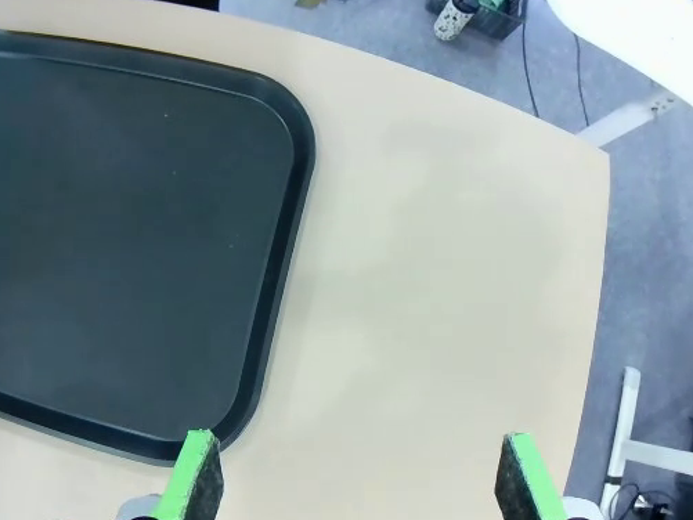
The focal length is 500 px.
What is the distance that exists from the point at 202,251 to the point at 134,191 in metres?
0.063

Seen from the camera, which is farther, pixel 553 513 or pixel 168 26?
pixel 168 26

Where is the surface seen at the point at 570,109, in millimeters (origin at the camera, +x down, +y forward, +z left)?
(-493, 1451, -714)

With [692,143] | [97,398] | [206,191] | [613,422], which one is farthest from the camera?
[692,143]

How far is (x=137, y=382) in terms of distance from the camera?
0.964 ft

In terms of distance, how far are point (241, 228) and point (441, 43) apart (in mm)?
1294

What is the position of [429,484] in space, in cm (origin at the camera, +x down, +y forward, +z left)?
(15.8, 32.5, -5.8)

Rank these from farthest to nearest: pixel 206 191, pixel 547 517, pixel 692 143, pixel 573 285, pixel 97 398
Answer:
1. pixel 692 143
2. pixel 573 285
3. pixel 206 191
4. pixel 97 398
5. pixel 547 517

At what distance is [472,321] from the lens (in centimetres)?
35.1

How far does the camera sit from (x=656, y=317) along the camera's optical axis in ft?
4.594

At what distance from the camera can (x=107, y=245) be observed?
11.98 inches

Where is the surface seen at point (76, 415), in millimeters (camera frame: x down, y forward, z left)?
(98, 281, 177)

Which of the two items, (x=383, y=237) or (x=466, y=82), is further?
(x=466, y=82)

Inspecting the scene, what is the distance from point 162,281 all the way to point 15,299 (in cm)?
10.7

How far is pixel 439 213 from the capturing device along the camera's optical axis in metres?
0.360

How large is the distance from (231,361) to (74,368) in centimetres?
10.7

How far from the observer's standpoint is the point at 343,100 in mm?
360

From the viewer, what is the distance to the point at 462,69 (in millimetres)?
1394

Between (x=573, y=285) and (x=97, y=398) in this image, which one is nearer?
(x=97, y=398)

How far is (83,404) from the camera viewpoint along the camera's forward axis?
0.931 ft

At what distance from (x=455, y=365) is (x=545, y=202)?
0.505ft

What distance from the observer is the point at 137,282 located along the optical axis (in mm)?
305

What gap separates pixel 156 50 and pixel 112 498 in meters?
0.319
